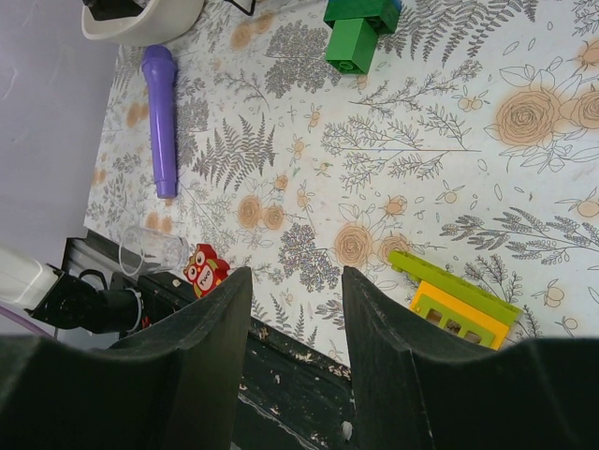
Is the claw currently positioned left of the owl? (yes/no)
no
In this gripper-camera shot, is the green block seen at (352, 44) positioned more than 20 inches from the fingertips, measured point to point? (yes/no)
no
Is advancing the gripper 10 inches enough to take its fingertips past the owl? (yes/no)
yes
